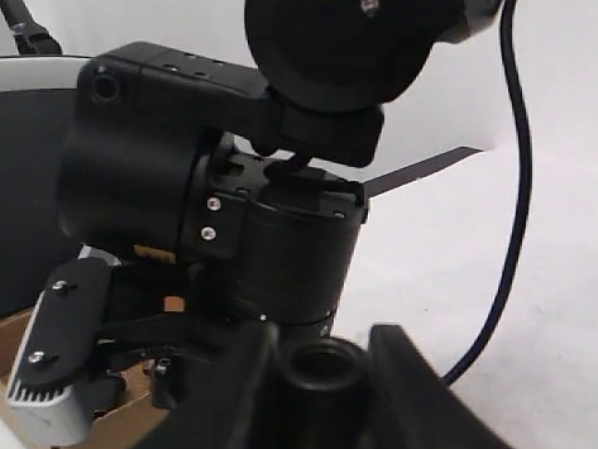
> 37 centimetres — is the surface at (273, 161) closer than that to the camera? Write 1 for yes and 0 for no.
1
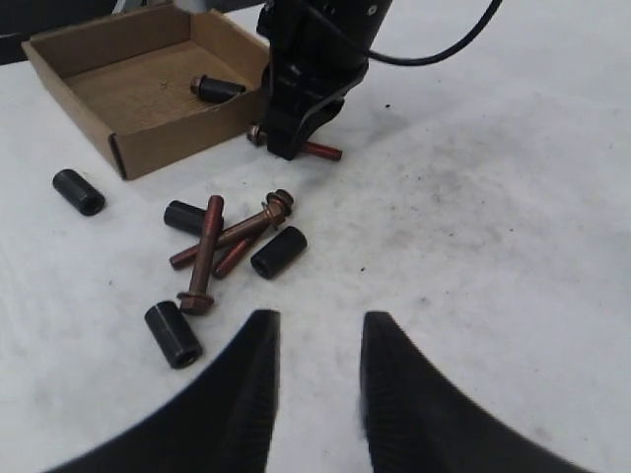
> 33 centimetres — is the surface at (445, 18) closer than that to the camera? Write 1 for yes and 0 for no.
0
